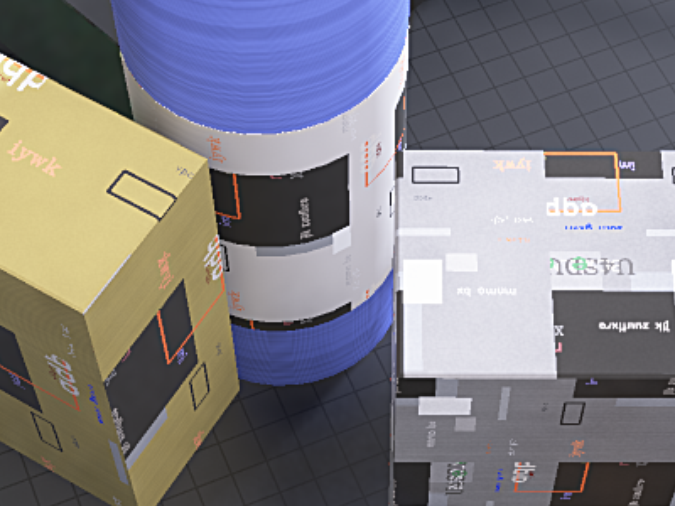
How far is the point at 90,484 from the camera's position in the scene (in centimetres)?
60.5

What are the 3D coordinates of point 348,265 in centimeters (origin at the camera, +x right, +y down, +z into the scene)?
(0.4, 0.4, 57.9)

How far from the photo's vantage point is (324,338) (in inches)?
24.06

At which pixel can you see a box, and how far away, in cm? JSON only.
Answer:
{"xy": [51, 272], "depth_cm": 48.9}

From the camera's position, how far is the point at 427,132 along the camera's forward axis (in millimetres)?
694

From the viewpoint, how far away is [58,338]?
0.509 m

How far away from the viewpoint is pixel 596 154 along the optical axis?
42.3cm

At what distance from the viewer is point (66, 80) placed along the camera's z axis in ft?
2.270

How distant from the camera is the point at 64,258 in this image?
49.2 cm

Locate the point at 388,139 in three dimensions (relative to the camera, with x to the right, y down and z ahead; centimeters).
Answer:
(1.6, -3.6, 54.2)

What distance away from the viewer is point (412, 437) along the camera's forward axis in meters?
0.418
